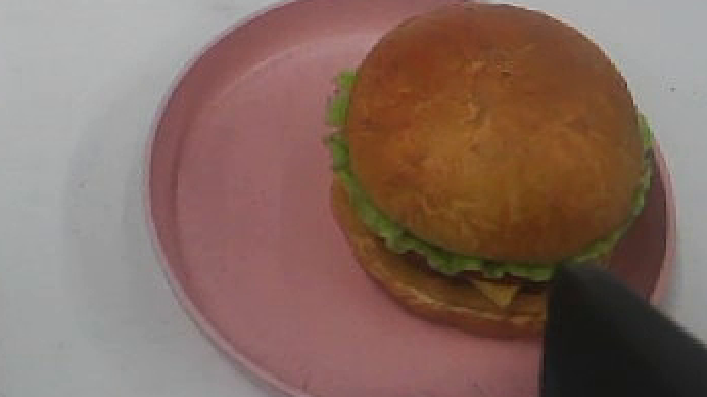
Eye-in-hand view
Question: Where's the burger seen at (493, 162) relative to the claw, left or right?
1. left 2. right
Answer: 2

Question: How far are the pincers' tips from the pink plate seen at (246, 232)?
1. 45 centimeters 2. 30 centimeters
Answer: 2

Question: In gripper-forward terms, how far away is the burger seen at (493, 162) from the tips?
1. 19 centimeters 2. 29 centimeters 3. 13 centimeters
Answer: 1

